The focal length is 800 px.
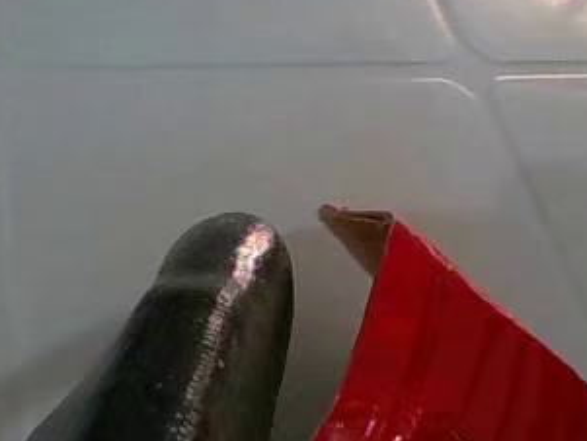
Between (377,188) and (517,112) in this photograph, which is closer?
(377,188)

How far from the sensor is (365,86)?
0.156m

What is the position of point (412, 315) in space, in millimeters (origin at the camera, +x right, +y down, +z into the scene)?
(15, 11, 96)

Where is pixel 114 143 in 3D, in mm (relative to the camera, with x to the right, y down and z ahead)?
(-27, -12, 127)

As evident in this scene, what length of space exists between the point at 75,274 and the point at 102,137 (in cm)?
2.4

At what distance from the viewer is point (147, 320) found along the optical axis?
0.075 m

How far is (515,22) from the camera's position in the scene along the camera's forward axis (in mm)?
196

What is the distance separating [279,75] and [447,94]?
1.56 inches

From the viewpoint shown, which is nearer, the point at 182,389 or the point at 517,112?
the point at 182,389

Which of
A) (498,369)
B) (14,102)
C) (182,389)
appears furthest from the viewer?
(14,102)

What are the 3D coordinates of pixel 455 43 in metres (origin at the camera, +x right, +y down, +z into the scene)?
(0.037, -0.041, 0.178)

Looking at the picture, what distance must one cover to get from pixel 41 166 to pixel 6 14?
30 mm

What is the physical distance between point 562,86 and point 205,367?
14.6 cm

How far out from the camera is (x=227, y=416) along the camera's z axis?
0.070 m

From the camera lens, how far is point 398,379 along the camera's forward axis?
0.093 m

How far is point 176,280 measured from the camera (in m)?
0.081

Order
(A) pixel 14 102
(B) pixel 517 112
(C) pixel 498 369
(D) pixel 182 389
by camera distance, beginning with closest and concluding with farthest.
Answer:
1. (D) pixel 182 389
2. (C) pixel 498 369
3. (A) pixel 14 102
4. (B) pixel 517 112

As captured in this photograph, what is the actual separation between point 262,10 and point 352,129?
0.031 meters

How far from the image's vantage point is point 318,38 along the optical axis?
0.159 metres

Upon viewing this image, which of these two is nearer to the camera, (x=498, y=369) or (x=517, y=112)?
(x=498, y=369)

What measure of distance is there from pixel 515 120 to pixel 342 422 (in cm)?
10.2

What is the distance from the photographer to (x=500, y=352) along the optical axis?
9.4cm

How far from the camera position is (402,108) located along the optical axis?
0.515ft
